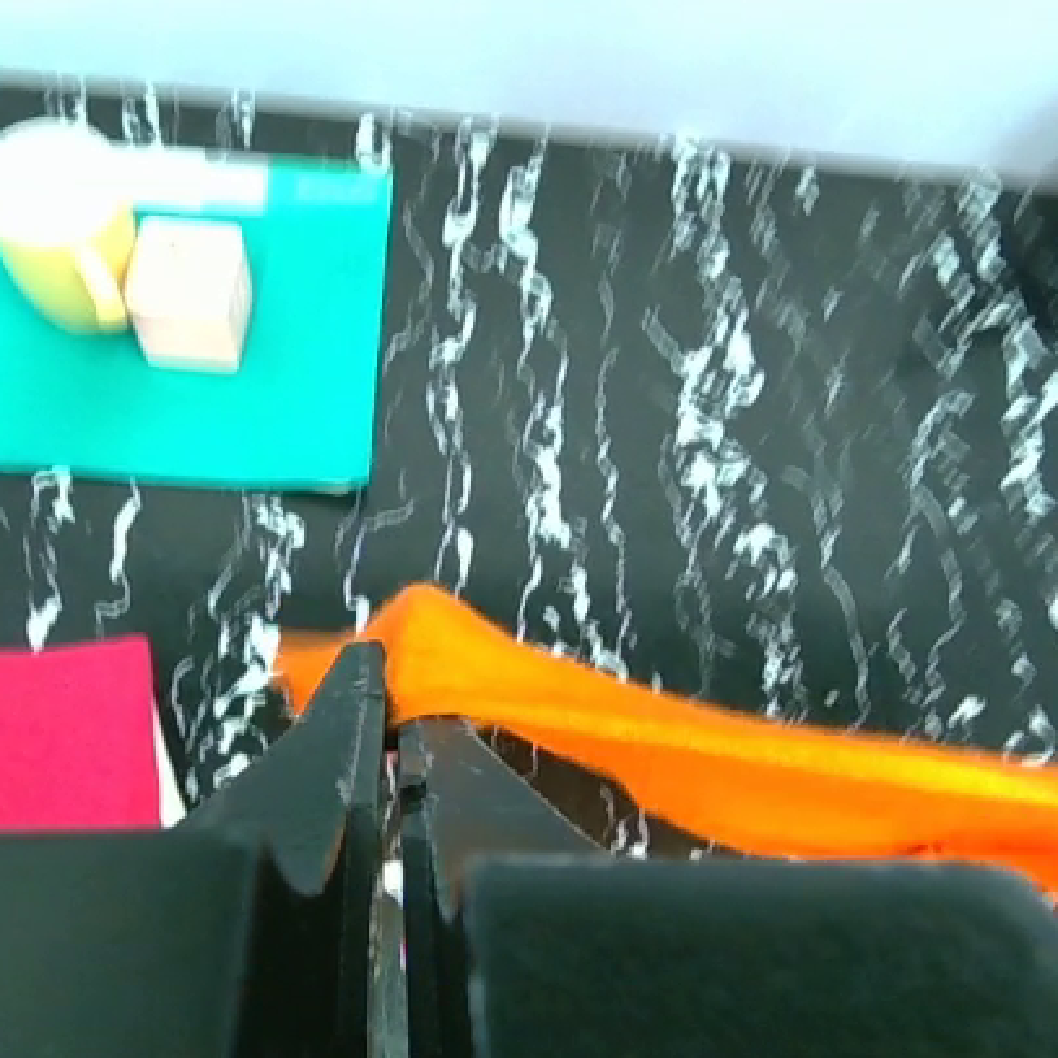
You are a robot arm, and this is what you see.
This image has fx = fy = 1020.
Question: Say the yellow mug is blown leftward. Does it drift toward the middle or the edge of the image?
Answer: the edge

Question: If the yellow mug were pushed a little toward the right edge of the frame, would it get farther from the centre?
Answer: no

